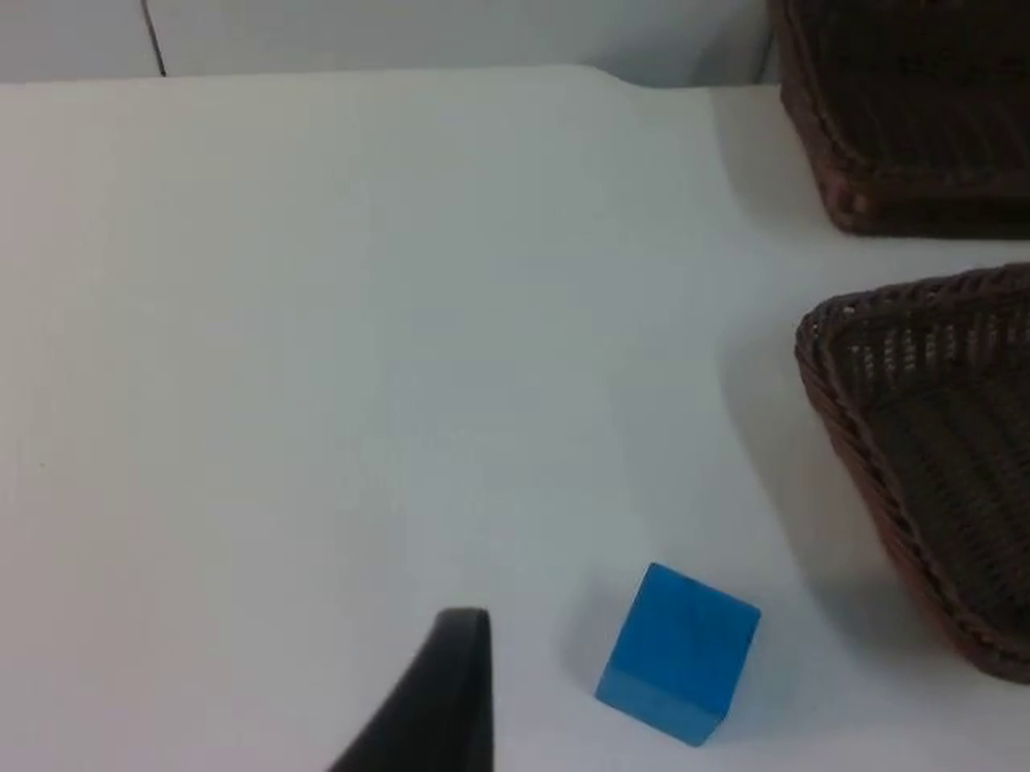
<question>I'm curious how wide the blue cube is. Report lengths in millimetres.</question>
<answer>49 mm</answer>
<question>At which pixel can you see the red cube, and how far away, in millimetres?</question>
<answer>There isn't a red cube in this view.</answer>
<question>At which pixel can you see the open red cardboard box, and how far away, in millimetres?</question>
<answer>I'd need a view that shows the open red cardboard box, and this one doesn't.</answer>
